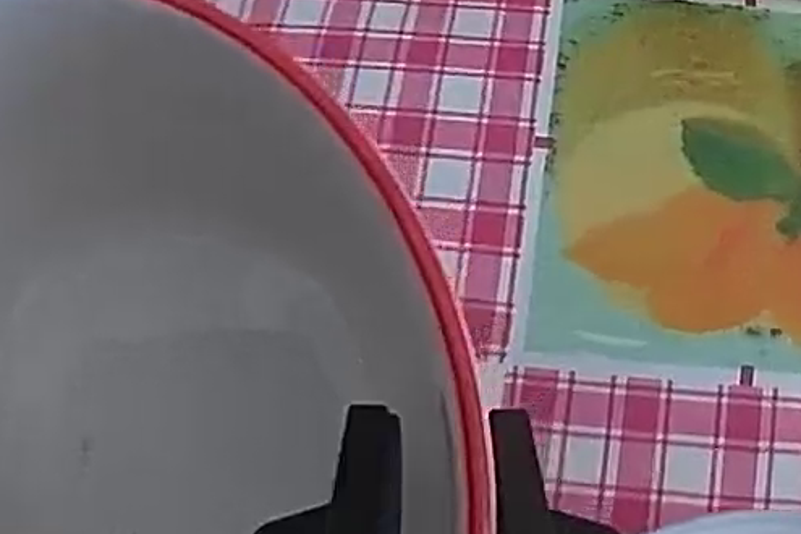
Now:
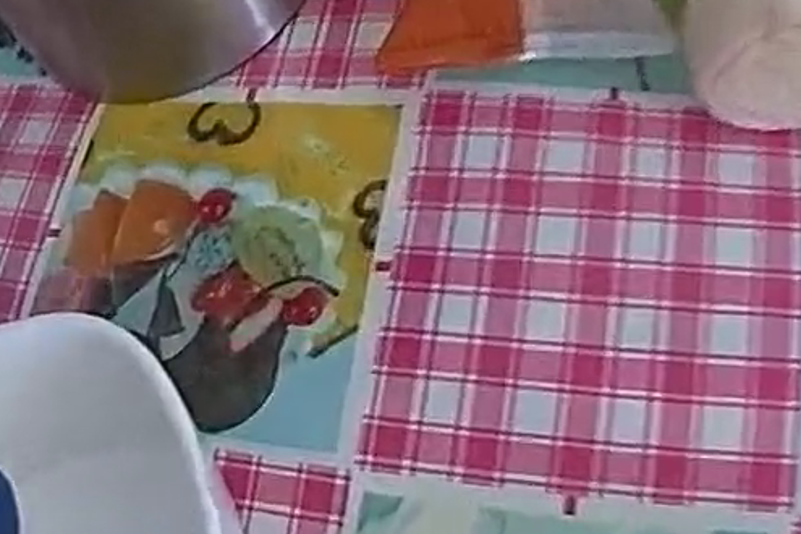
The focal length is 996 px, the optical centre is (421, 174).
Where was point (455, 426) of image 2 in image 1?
hidden
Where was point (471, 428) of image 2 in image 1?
hidden
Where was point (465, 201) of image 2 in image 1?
hidden
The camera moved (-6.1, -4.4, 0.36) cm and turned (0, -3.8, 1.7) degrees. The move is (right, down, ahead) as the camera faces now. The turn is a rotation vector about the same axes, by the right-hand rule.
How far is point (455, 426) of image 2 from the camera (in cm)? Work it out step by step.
Match in image 1: hidden, so can't triangulate
Depth by eye ≈ 27.2 cm
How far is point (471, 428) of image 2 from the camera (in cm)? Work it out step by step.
Match in image 1: hidden, so can't triangulate
Depth by eye ≈ 27.1 cm
